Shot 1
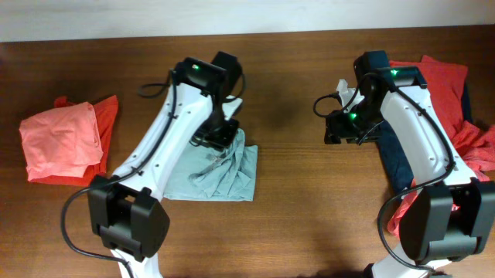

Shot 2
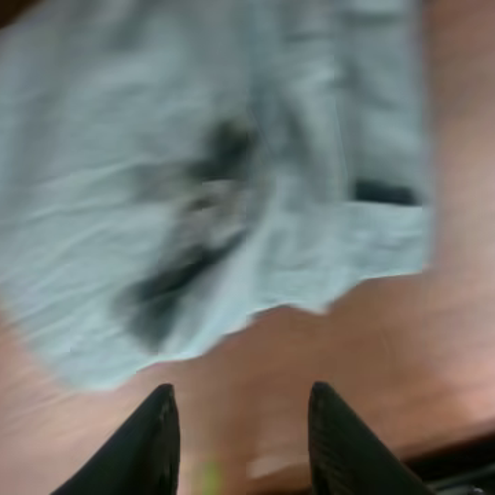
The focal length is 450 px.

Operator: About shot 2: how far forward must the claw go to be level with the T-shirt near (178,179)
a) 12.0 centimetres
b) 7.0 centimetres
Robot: a) 12.0 centimetres
